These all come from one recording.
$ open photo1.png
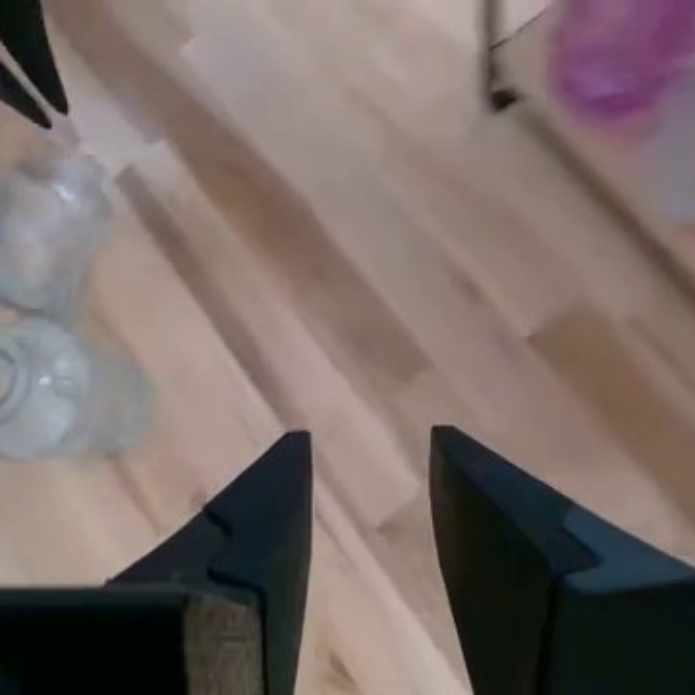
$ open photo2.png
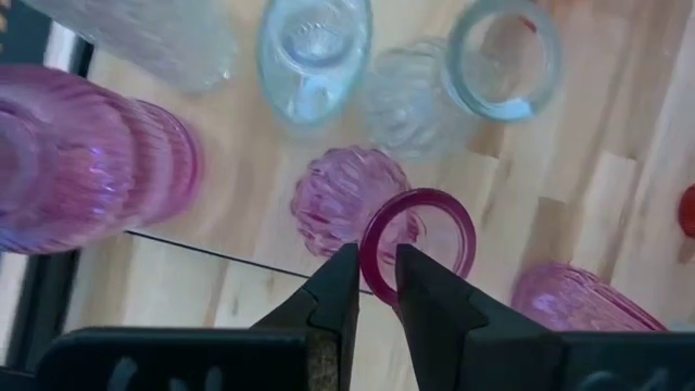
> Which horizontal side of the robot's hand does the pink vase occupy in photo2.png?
left
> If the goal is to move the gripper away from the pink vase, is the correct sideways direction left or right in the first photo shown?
left
